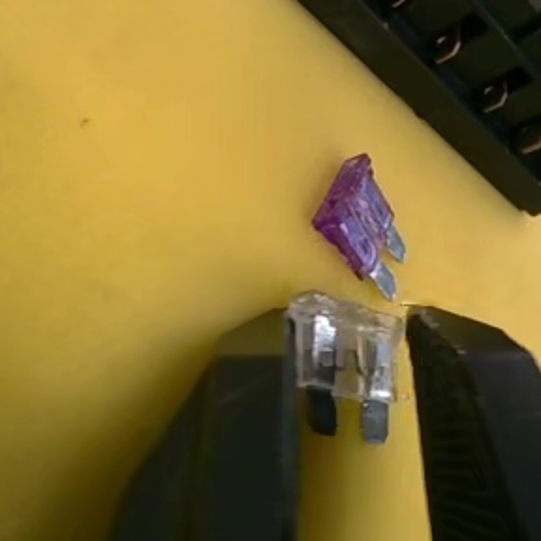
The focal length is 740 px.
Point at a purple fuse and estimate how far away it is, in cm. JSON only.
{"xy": [357, 218], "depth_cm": 11.3}
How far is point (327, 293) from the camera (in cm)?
10.5
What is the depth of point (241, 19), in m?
0.112
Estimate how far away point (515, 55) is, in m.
0.144
